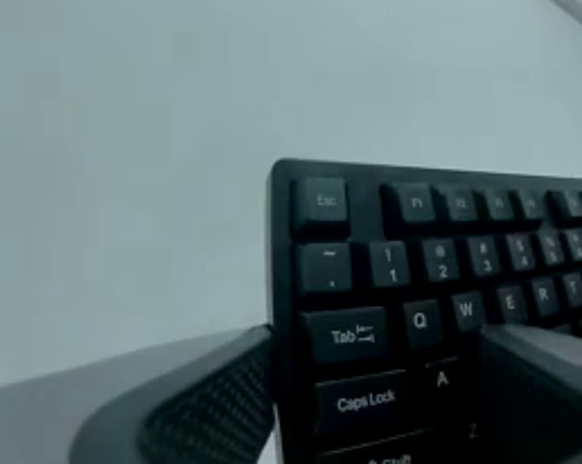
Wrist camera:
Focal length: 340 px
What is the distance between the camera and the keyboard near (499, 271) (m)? 0.09 m
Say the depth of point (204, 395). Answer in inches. 3 in
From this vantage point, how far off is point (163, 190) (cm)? 46 cm
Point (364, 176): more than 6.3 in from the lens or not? No
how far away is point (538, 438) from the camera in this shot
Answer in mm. 59 mm
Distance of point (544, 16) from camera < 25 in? No
